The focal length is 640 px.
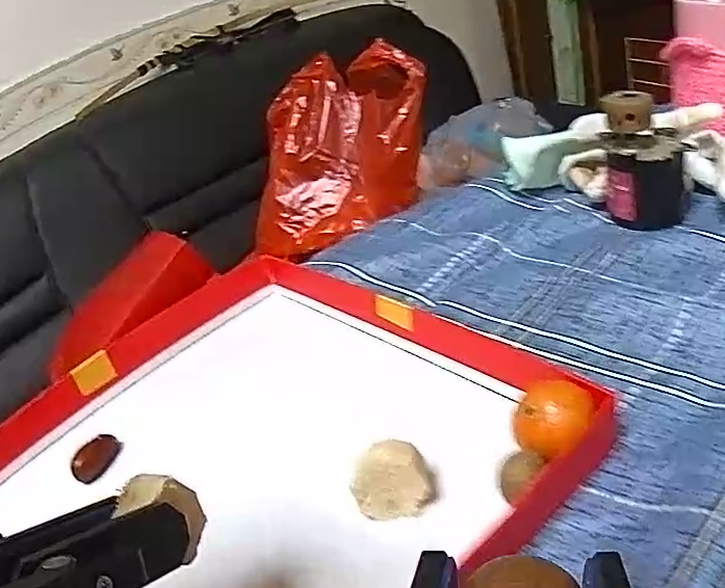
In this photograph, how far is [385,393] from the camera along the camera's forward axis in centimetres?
31.0

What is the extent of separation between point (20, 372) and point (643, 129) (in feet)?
3.363

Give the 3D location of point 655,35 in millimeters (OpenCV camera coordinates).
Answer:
(591, -588, 1212)

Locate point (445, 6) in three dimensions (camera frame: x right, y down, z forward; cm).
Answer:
(19.4, -83.3, 171.1)

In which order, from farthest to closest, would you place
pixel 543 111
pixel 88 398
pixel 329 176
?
pixel 543 111 > pixel 329 176 > pixel 88 398

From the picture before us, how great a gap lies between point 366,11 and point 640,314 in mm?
1302

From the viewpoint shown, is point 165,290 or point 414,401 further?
point 165,290

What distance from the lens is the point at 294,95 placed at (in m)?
1.000

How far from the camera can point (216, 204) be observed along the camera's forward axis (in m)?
1.230

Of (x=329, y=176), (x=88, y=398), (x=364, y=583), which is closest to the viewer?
(x=364, y=583)

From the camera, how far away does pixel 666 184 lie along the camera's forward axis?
385 millimetres

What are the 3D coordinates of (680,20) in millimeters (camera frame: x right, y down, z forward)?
(240, -236, 445)

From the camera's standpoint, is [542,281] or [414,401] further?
[542,281]

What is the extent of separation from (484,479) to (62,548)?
6.66 inches

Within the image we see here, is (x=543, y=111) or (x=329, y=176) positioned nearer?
(x=329, y=176)

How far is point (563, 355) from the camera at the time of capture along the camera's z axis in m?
0.309

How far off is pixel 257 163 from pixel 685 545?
1192 mm

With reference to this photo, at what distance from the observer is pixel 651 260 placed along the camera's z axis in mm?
365

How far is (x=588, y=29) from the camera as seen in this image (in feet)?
4.525

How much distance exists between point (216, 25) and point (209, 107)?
11.77 inches

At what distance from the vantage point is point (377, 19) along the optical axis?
140.3cm

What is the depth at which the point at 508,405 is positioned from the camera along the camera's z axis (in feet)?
0.921

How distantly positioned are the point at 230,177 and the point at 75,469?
1.011m
